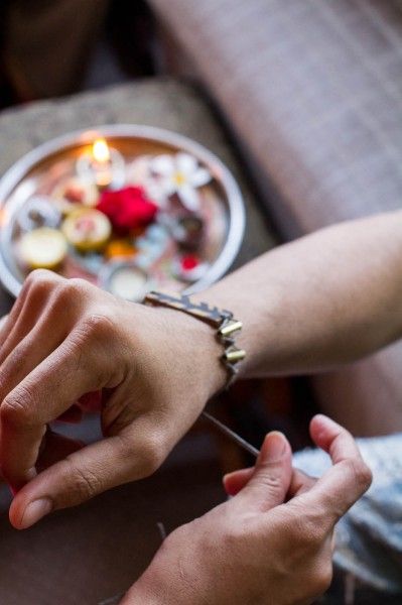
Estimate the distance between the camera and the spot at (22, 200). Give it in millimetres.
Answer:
964mm
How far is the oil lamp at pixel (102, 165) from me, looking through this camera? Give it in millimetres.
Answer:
981mm
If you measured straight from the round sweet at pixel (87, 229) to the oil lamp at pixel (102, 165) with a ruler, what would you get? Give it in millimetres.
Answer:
77mm
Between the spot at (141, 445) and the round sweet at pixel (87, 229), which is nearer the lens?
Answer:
The spot at (141, 445)
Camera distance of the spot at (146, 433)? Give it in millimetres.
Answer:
606mm
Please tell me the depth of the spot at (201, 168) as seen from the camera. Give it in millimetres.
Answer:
982mm
